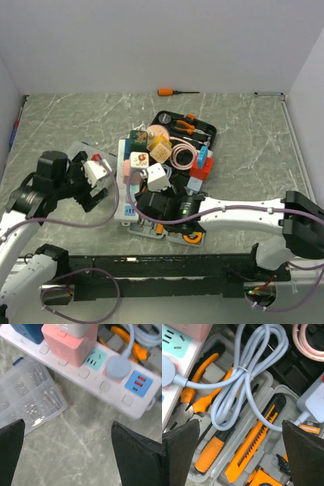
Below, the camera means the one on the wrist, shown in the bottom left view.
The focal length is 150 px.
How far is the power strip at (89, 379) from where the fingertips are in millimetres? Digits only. 116
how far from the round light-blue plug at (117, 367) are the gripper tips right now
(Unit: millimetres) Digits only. 128
